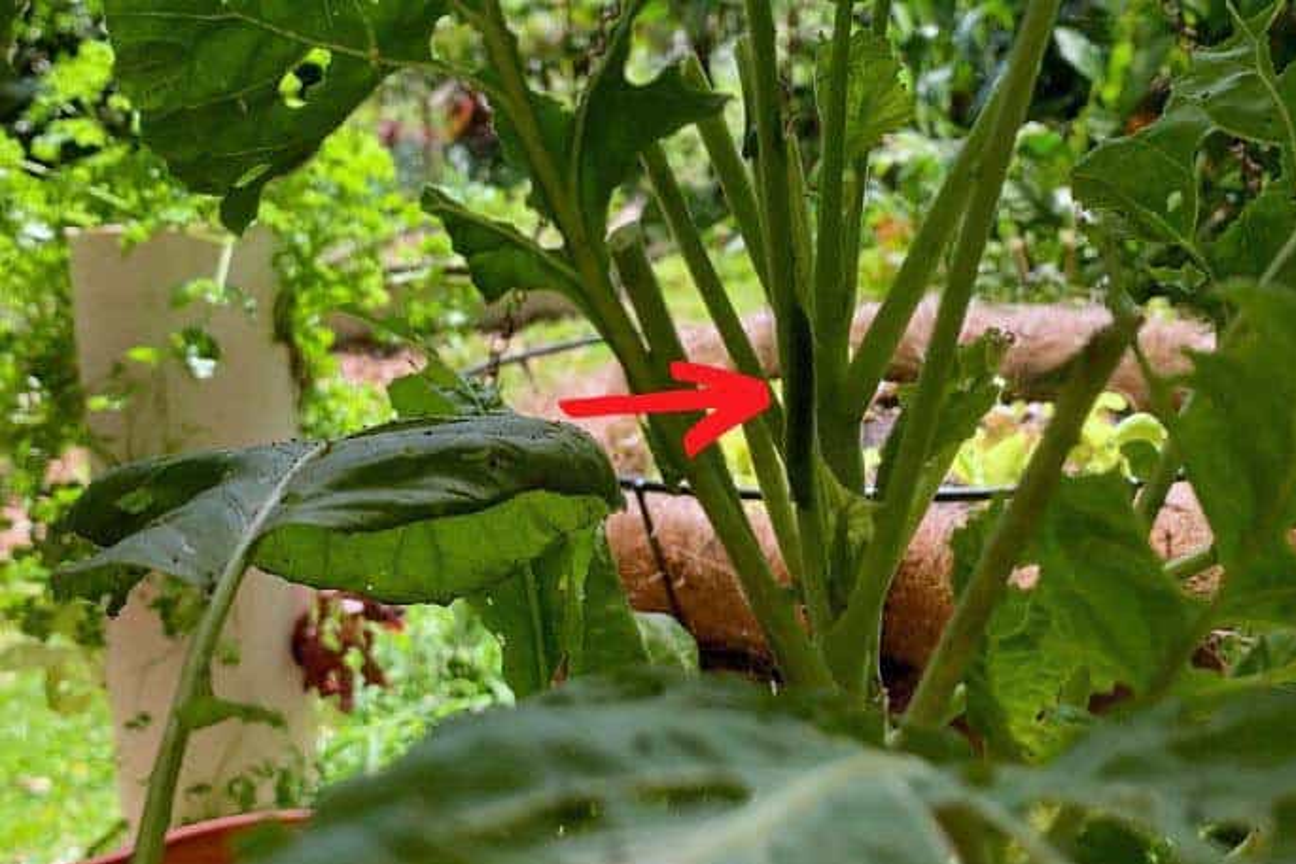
To fit around the green plant stem at pixel (x=723, y=494), the fingers should spread 10 mm.
The distance between the lens and the green plant stem at pixel (x=723, y=494) is 667 mm.
